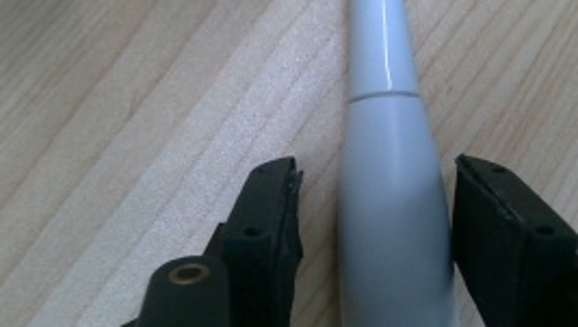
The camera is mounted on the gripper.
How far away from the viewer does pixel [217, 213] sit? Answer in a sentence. The camera is 113 millimetres from pixel [217, 213].
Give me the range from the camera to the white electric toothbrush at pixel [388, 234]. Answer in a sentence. I'd estimate 84 millimetres.
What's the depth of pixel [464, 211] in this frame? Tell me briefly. Maybe 86 millimetres.
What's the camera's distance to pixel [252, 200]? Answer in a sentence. That's 80 millimetres.
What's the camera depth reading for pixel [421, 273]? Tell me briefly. Roughly 83 millimetres from the viewpoint.
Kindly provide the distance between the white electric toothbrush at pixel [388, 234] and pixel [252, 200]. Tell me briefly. Looks like 25 millimetres.
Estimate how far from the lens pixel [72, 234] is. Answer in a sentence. That's 114 millimetres.
